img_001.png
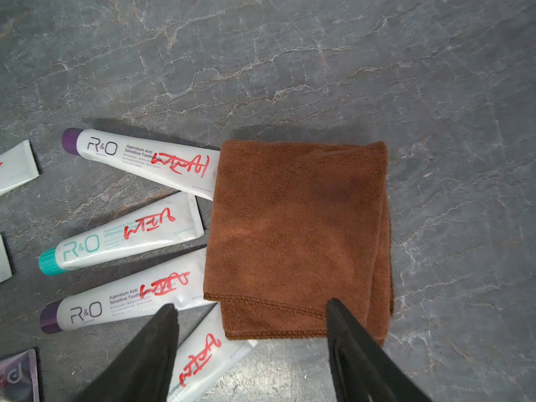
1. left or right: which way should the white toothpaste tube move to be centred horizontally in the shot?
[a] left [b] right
b
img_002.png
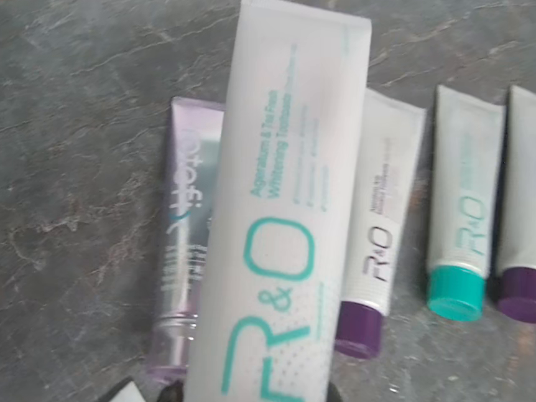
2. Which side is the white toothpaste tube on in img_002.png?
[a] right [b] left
a
